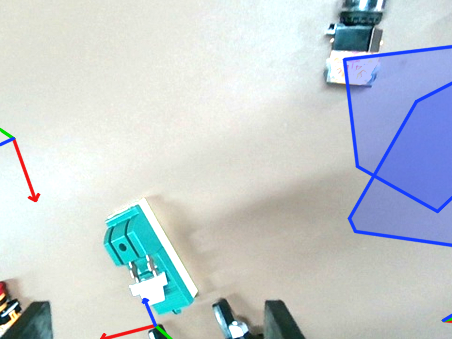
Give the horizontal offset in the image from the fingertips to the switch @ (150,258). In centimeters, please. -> left by 1.9
